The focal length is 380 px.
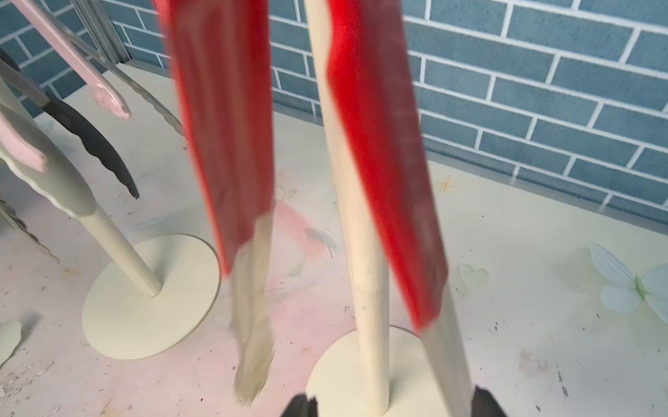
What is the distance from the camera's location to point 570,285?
412 mm

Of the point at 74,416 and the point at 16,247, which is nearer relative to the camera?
the point at 74,416

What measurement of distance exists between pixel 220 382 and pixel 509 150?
17.34 inches

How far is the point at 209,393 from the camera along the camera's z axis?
0.389 metres

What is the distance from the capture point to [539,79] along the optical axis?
41.6cm

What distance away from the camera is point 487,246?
453 millimetres

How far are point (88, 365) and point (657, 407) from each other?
1.838ft

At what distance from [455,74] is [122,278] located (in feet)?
1.522

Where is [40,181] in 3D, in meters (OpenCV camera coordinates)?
(-0.183, -0.017, 0.264)

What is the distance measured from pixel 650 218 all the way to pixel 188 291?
57.8 centimetres

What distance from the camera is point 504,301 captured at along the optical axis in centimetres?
40.9

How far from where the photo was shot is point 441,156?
56.2 centimetres

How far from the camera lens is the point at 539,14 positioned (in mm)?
371

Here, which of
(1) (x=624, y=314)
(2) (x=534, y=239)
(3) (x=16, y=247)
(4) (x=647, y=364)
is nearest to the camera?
(4) (x=647, y=364)

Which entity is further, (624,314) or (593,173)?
(593,173)

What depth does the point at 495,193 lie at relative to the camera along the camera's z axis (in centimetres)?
49.7

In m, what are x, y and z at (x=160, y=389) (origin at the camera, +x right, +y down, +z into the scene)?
(-0.164, 0.162, 0.397)

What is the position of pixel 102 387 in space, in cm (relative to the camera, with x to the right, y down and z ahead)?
(-22.1, 16.0, 40.4)

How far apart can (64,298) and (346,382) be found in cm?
33.0

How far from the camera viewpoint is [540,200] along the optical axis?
19.07 inches

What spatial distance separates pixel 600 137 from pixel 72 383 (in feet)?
2.034

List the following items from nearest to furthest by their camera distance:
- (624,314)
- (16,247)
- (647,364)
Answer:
(647,364), (624,314), (16,247)

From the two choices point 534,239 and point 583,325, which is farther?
point 534,239
